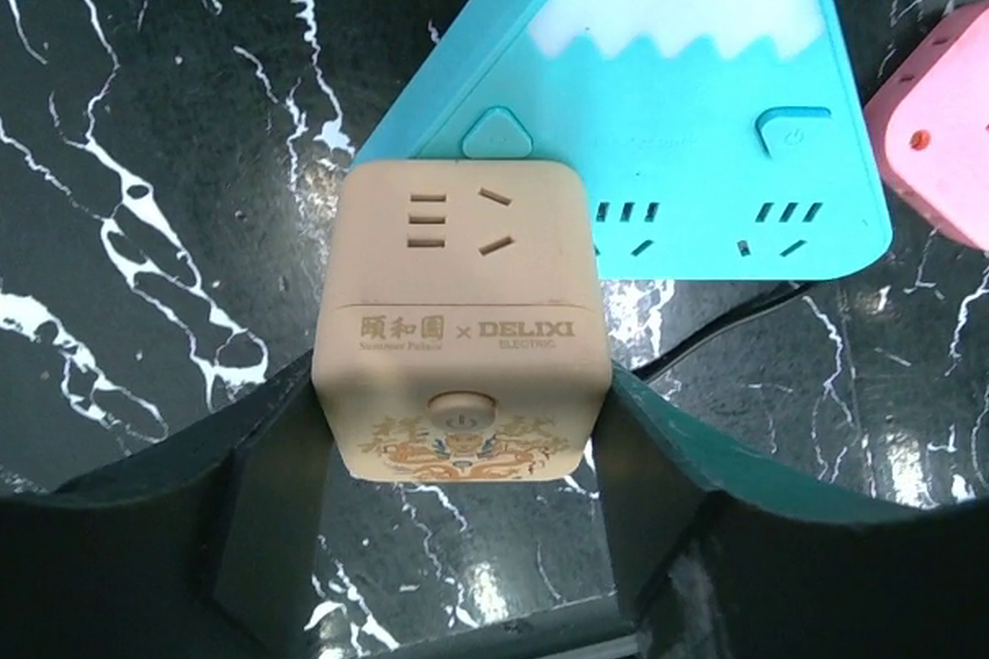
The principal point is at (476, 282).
Prompt: Assuming camera axes x right, y down, z forward, what's the position vector of the teal power strip with respect to the gripper fingertips, in mm?
Response: [37, -68, -21]

